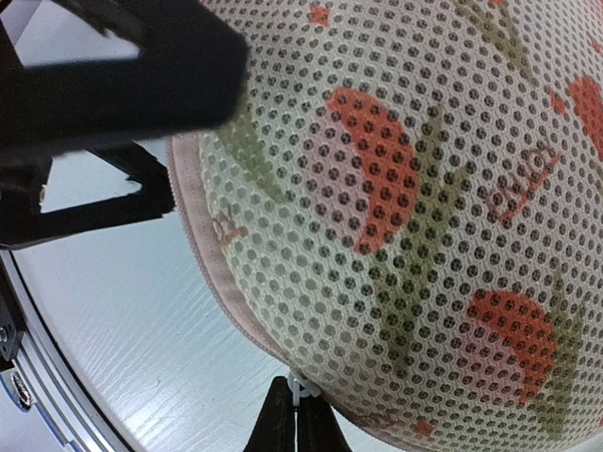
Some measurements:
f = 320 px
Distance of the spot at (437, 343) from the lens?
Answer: 6.2 cm.
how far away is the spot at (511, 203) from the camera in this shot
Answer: 5.6 cm.
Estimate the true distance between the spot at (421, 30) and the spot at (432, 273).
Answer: 5.2 cm.
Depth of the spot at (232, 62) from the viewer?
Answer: 4.1 cm.
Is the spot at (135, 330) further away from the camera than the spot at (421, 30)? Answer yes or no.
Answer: Yes.
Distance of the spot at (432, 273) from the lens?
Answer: 6.1 cm.
